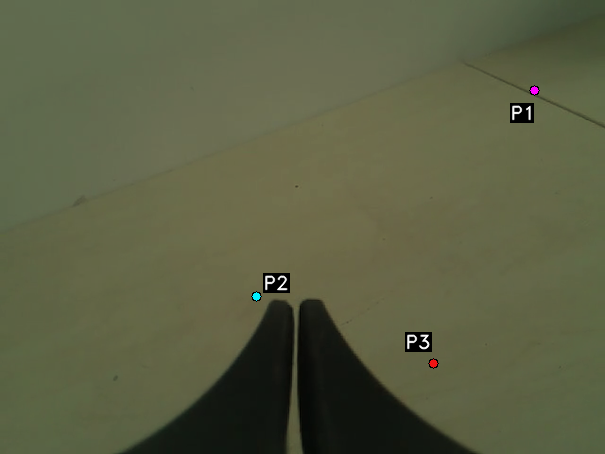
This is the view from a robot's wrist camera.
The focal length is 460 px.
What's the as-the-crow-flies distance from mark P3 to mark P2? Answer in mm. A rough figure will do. 154 mm.
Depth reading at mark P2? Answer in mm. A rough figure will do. 384 mm.
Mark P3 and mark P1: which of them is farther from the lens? Mark P1.
